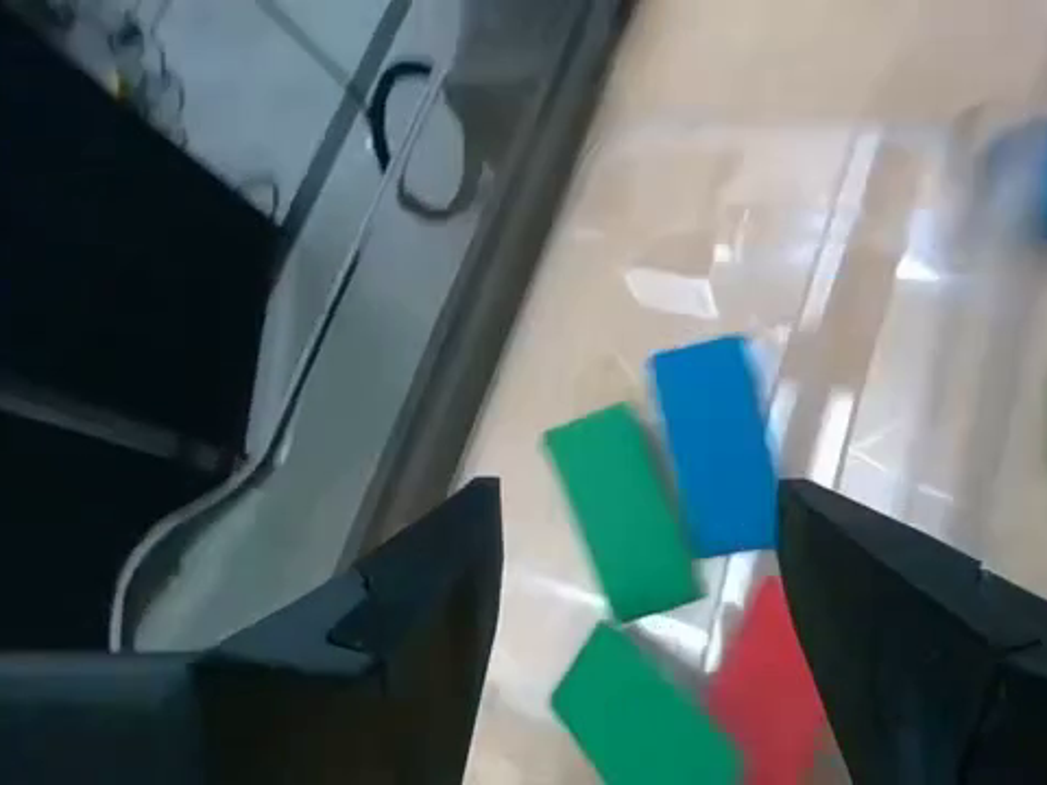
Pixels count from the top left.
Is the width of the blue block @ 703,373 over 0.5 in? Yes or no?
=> Yes
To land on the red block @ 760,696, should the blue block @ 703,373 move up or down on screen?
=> Down
